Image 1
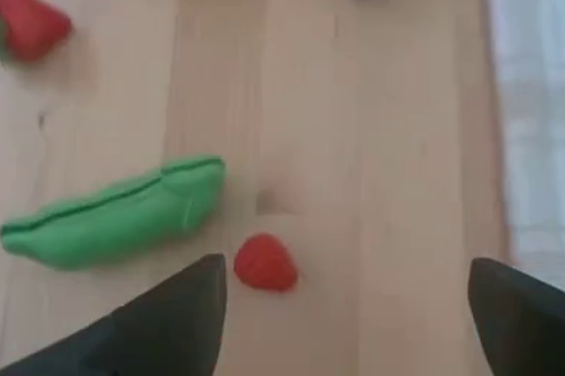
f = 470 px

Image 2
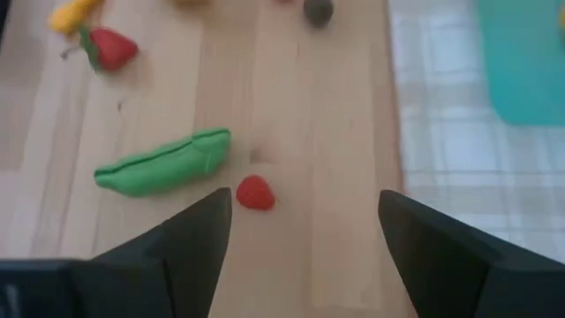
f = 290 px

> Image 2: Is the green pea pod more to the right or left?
left
